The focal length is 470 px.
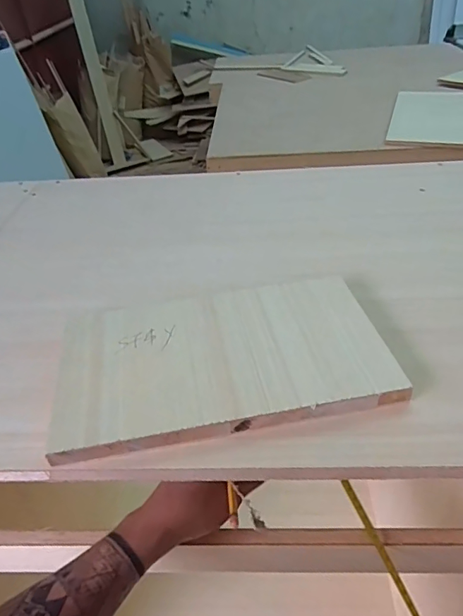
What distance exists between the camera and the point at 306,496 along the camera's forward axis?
910 mm

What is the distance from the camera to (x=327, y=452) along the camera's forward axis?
0.362 metres

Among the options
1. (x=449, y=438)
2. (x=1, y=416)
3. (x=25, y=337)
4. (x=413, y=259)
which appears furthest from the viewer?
(x=413, y=259)

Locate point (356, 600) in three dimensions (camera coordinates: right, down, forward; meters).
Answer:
(0.233, 0.545, 0.873)

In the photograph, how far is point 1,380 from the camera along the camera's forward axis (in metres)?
0.440

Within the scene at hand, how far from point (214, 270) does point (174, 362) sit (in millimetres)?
158

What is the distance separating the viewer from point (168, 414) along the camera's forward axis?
0.380 metres

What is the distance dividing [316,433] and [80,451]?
186mm

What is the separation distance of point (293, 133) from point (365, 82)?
0.661 m

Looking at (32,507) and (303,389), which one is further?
(32,507)

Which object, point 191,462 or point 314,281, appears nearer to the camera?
point 191,462

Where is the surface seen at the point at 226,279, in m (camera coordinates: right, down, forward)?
(-0.005, -0.032, 0.526)

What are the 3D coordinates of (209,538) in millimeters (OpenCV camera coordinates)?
(-22, 227, 461)

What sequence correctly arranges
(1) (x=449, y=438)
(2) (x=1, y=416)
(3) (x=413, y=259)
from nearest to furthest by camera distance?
(1) (x=449, y=438)
(2) (x=1, y=416)
(3) (x=413, y=259)

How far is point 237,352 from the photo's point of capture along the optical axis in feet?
1.398

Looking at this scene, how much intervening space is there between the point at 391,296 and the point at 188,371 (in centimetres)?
23.2

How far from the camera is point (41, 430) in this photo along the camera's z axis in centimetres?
37.7

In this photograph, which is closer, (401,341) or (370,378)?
(370,378)

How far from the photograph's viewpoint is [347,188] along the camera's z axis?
0.722 metres

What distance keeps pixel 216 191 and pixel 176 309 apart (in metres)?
0.315

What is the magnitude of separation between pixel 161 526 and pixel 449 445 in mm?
265

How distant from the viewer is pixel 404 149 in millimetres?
1699

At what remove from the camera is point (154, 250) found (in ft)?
2.003
